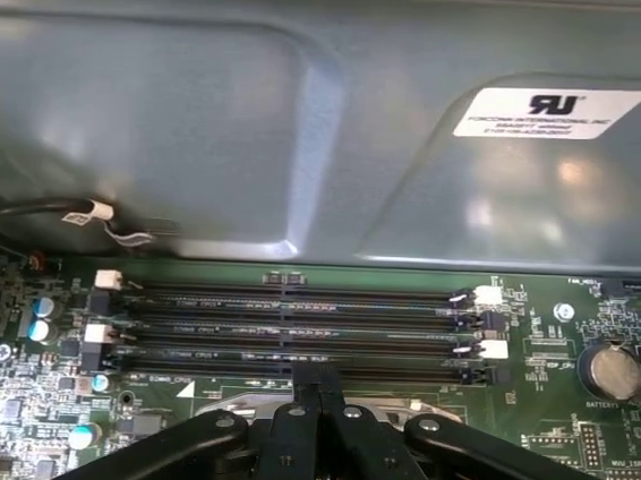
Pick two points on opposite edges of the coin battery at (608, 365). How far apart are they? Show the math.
Actual span ≈ 2.2 cm
Edge pixels: (608, 342), (608, 399)
Span in pixels = 399 − 342 = 57 px
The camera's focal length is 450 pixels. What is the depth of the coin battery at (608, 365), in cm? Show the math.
Depth = focal length × actual span ÷ span in pixels = 450 × 2.2 ÷ 57 = 17.4 cm
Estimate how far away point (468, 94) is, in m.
0.080
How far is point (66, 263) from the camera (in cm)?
18.7
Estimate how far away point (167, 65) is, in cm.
8.1
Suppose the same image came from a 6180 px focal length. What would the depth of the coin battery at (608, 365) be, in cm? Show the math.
Depth = focal length × actual span ÷ span in pixels = 6180 × 2.2 ÷ 57 = 238.5 cm
